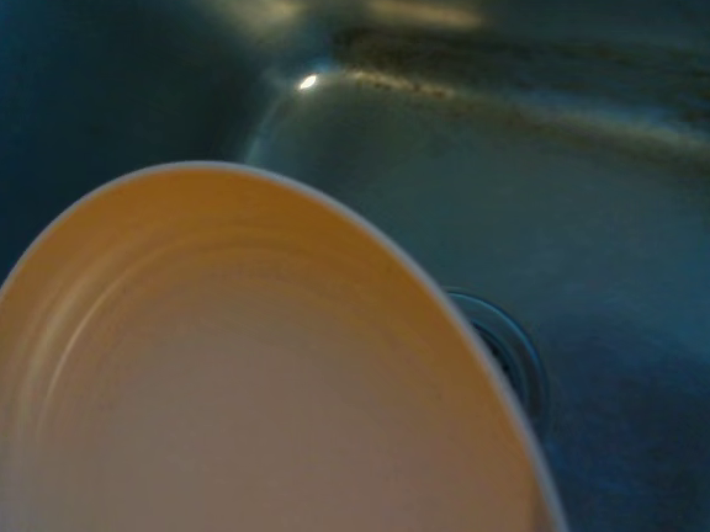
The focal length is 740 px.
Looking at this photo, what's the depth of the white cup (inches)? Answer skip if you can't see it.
skip
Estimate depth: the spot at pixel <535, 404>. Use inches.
15.1 inches
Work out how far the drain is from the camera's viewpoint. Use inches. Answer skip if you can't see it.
15.3 inches
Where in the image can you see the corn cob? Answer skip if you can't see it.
skip
